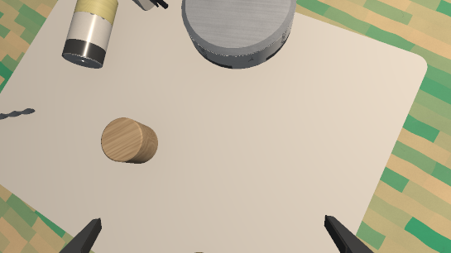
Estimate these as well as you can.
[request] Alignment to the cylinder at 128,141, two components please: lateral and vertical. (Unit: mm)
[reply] Left: 57 mm, then up: 13 mm
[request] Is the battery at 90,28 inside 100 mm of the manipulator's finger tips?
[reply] No
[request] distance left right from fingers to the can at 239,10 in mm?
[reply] Right: 21 mm
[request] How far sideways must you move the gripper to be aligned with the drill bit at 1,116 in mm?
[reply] Left: 190 mm
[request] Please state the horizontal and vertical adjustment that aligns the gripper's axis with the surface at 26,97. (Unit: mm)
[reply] Left: 169 mm, then up: 28 mm
